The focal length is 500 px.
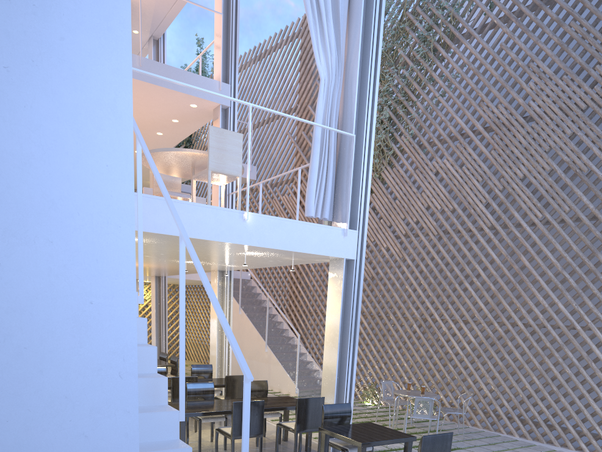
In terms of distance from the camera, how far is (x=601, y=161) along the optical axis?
397cm

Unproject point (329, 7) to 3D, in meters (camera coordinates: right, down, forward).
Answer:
(0.15, -1.09, 3.36)

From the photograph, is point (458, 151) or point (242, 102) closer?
point (242, 102)

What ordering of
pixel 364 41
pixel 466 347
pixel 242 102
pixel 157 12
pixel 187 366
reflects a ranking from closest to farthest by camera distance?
pixel 242 102
pixel 364 41
pixel 466 347
pixel 157 12
pixel 187 366

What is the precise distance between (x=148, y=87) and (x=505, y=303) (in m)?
3.33

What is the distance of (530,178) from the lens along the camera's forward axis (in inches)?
169

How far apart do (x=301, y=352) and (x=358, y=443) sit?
3846 mm

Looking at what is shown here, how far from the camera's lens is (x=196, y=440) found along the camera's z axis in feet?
10.5

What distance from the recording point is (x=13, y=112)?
58 cm

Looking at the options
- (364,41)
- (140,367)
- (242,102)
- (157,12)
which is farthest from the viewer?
(157,12)

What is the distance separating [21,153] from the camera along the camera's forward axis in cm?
58

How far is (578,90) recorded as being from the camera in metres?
4.17

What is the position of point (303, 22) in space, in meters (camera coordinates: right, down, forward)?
(0.02, -2.12, 7.00)

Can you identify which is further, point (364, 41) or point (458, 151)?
point (458, 151)

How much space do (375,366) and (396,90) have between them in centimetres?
259

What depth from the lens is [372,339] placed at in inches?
209

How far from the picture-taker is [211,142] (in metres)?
2.94

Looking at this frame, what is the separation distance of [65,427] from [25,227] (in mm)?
218

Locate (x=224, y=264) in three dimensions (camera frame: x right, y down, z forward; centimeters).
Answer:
(-59, 29, 412)

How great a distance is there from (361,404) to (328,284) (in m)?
2.25

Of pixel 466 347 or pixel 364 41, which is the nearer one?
pixel 364 41

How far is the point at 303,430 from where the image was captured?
2.75 meters

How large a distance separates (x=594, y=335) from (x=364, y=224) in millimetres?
1951
